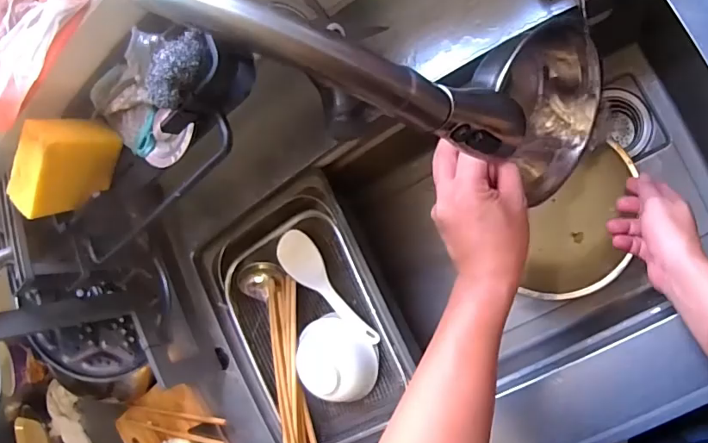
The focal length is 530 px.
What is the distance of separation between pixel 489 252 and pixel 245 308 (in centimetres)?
42.9

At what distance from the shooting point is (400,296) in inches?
29.64

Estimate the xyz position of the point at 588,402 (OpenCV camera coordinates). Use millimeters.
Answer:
(248, 195, 507)

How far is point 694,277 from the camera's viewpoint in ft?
1.285

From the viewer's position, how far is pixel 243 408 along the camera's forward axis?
0.726 meters

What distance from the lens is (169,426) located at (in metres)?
0.780

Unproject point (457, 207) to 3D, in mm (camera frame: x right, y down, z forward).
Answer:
(86, -12, 437)

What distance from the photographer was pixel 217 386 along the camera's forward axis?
0.739m

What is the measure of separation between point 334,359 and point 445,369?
283 millimetres

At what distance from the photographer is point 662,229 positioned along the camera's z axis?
0.431 metres

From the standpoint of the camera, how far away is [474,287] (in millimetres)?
438

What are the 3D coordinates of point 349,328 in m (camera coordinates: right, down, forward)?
(-0.008, 0.137, 0.675)

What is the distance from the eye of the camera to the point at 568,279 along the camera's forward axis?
0.944m

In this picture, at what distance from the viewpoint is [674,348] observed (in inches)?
18.05
